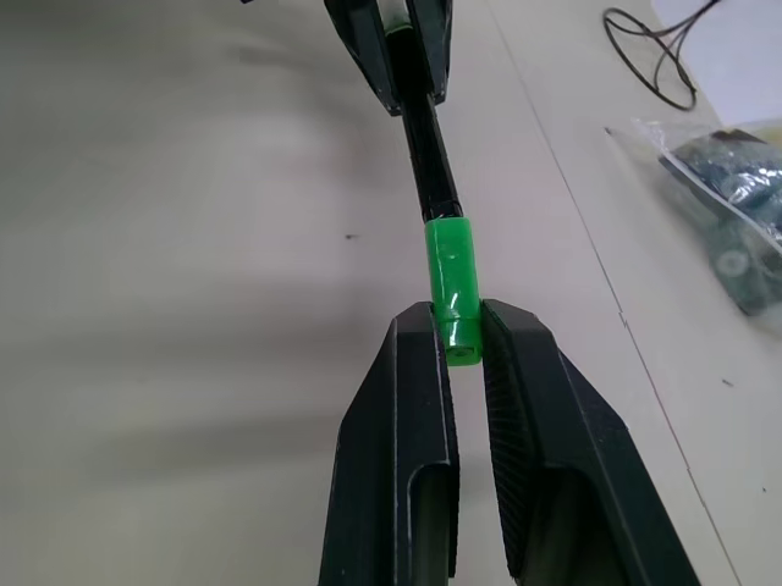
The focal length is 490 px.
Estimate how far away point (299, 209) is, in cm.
22.1
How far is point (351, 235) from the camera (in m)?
0.229
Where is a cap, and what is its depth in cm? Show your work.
Pixel: (451, 289)
Opposite edges: (446, 218), (464, 366)
Apparent size = sqrt((464 - 446)**2 + (366 - 218)**2) = 149 px
Real size ~ 3.3 cm
Distance = focal length * real size / apparent size = 490 * 3.3 / 149 = 10.9 cm
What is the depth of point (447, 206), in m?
0.117
